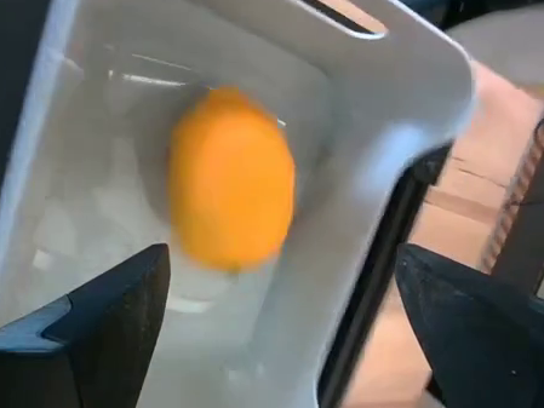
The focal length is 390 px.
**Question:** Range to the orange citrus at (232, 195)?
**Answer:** 6.7 in

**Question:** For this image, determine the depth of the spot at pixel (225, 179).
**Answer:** 6.6 in

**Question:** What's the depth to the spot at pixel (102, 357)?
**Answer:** 2.6 in

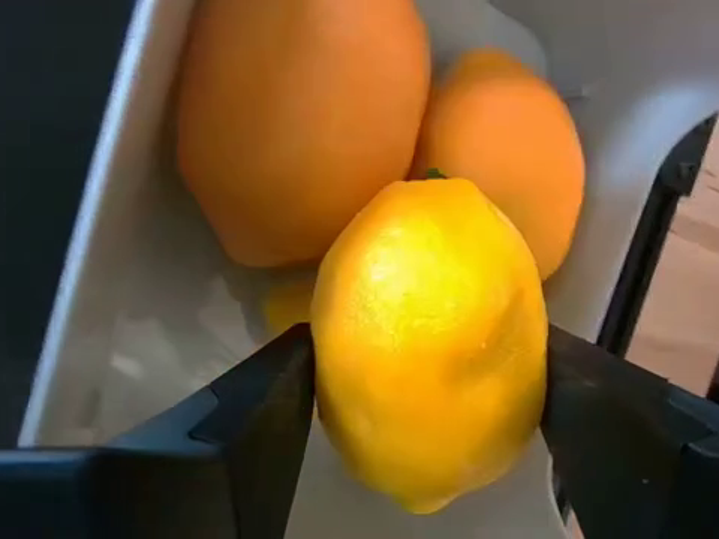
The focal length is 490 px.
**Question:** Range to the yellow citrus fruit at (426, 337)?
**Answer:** 3.2 in

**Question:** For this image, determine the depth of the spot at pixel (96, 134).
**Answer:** 6.1 in

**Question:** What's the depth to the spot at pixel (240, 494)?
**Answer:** 2.5 in

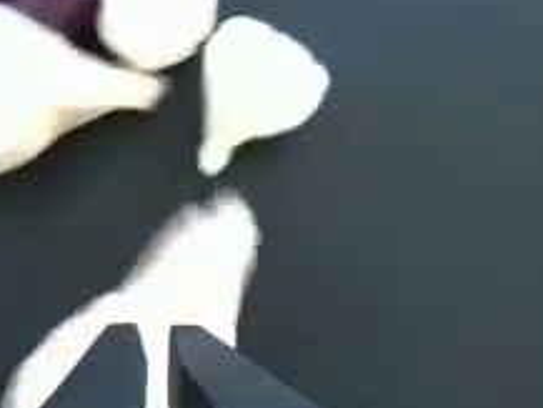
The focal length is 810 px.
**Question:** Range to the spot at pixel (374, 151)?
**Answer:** 10.0 in

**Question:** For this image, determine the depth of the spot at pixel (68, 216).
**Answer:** 9.4 in

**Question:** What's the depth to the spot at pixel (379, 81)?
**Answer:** 10.2 in

